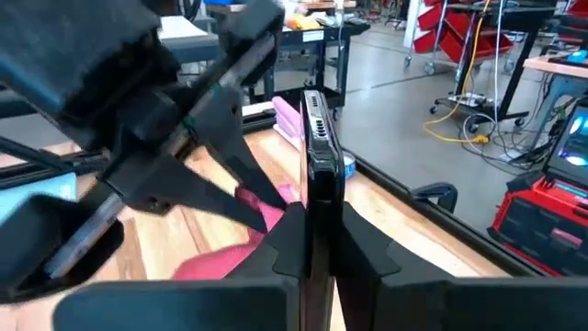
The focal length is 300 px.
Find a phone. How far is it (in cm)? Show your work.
Pixel: (322, 153)
Edges: (305, 210), (342, 210)
Size in pixels = 342 - 305 = 37 px
True size ≈ 1.1 cm
Depth = focal length · true size / size in pixels = 300 · 1.1 / 37 = 8.9 cm
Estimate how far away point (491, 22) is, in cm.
223.3
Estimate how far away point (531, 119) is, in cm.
271.3
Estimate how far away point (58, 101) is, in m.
0.10
